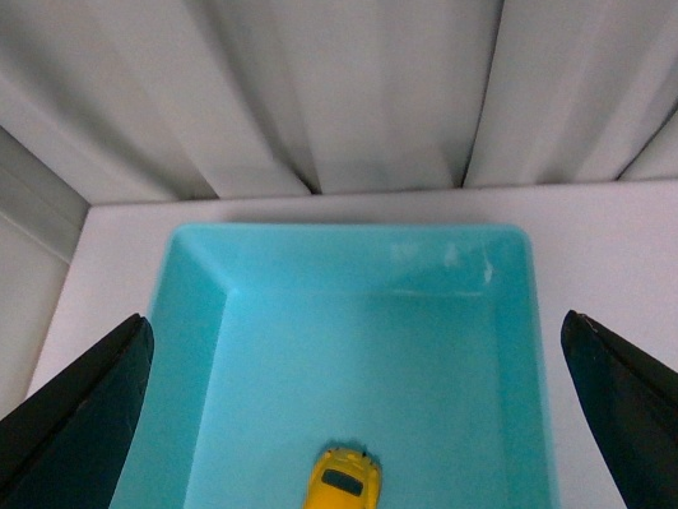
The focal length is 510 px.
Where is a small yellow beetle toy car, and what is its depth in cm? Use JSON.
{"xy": [344, 481], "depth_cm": 32.2}
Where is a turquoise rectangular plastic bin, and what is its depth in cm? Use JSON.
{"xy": [381, 338], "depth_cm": 39.6}
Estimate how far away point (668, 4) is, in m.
0.26
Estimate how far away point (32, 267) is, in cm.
46.1
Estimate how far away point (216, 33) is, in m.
0.30
